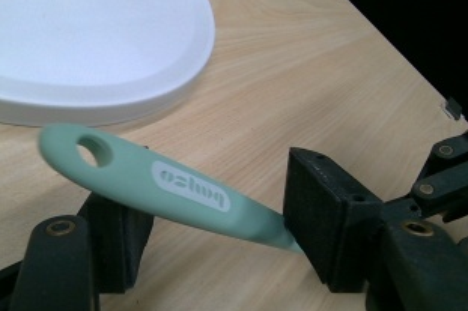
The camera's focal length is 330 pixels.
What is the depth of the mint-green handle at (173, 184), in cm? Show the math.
Physical size ≈ 1.4 cm
Opposite edges: (161, 216), (181, 165)
Apparent size = √((181 − 161)² + (216 − 165)²) = 55 px
Depth = focal length × physical size ÷ apparent size = 330 × 1.4 ÷ 55 = 8.4 cm
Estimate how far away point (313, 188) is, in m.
0.088
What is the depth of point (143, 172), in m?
0.074
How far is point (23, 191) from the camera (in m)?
0.109
